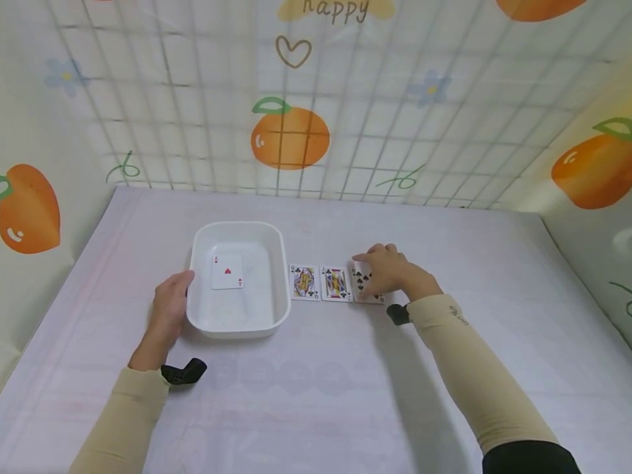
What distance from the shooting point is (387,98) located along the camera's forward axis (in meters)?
0.586

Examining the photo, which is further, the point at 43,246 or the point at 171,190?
the point at 171,190

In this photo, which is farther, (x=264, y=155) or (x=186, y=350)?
(x=264, y=155)

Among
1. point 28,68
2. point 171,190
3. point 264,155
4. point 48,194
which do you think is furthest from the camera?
point 171,190

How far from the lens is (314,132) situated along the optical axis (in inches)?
25.10

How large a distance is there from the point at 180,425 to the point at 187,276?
233mm

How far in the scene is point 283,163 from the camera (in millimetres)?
703

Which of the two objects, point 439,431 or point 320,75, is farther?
point 320,75

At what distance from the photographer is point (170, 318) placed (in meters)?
0.452

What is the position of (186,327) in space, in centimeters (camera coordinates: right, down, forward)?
(-21.9, 17.1, 52.9)

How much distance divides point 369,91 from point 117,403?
0.639 metres

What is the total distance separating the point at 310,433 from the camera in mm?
445

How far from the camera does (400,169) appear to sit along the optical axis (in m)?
0.730

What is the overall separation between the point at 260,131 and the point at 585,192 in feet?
2.196

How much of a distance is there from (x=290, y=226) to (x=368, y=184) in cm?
21.0

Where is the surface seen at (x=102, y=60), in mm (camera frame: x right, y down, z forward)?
(-355, -327, 505)

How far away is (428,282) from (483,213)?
0.435 m

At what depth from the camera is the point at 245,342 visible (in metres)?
0.533

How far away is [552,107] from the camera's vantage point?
2.030 ft

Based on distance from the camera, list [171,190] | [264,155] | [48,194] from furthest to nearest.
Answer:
[171,190] → [264,155] → [48,194]

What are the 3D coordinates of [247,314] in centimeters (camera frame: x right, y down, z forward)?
(-11.8, 14.7, 55.1)

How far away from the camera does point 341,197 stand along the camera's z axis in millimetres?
805

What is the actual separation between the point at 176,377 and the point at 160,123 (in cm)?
51.5
